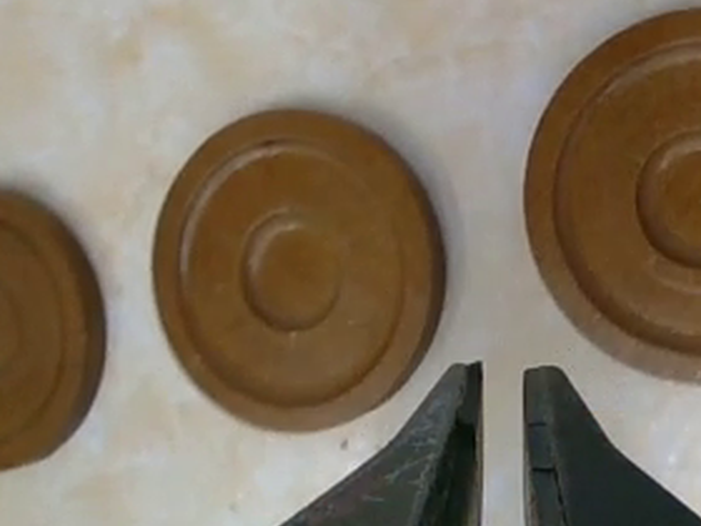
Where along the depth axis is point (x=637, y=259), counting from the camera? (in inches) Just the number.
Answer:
11.2
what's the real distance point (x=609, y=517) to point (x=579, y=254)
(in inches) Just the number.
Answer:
8.5
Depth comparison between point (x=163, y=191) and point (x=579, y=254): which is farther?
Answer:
point (x=163, y=191)
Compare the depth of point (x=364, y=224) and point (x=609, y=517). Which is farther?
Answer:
point (x=364, y=224)
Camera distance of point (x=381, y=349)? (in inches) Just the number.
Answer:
12.8
